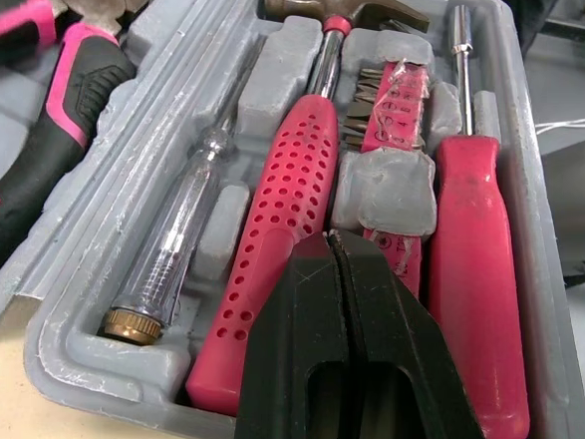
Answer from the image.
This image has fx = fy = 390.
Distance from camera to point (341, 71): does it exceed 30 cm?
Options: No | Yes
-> No
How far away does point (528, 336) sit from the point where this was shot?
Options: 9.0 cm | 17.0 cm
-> 9.0 cm
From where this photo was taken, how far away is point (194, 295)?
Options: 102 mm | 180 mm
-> 102 mm
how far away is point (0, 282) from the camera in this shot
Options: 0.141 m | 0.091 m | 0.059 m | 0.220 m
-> 0.091 m
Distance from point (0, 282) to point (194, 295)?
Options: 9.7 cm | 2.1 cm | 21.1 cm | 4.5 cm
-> 4.5 cm
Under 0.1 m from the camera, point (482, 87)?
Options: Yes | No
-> No
